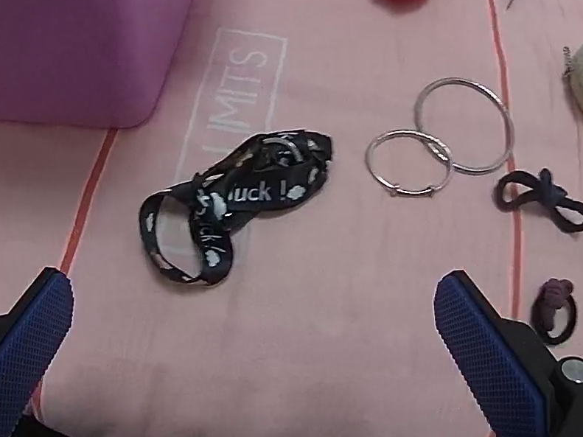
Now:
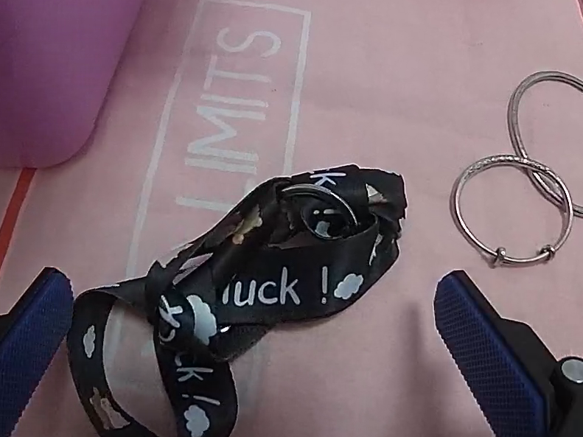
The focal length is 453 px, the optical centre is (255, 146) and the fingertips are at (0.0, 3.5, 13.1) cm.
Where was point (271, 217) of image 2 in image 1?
[257, 154]
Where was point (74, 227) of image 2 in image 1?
[142, 163]
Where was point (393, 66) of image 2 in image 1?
[338, 74]
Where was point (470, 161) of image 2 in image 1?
[382, 132]
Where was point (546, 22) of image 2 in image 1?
[460, 43]
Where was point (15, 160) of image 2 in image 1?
[105, 122]
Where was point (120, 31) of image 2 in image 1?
[170, 49]
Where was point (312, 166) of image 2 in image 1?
[280, 128]
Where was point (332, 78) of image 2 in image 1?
[299, 80]
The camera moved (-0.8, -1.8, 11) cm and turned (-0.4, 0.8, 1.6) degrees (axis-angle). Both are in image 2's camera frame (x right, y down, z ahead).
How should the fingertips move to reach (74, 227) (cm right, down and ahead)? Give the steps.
Same point in image 1: (142, 163)
Lens distortion: too large to triangulate
Estimated depth ≈ 13.7 cm
Right of the camera ≈ -5.9 cm
Down from the camera ≈ 2.6 cm
From the fingertips = (right, down, depth) − fingertips = (-5.9, 2.6, 13.7) − (0.0, 3.5, 13.1) = (-5.9, -0.9, 0.6) cm
If I closed now, would that point be between the fingertips? no
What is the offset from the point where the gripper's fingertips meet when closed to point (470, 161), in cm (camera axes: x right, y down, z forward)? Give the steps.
Same point in image 1: (382, 132)
Lens distortion: too large to triangulate
Estimated depth ≈ 15.5 cm
Right of the camera ≈ 8.0 cm
Down from the camera ≈ 0.5 cm
From the fingertips = (right, down, depth) − fingertips = (8.0, 0.5, 15.5) − (0.0, 3.5, 13.1) = (8.0, -3.0, 2.4) cm
If I closed now, would that point be between the fingertips? no
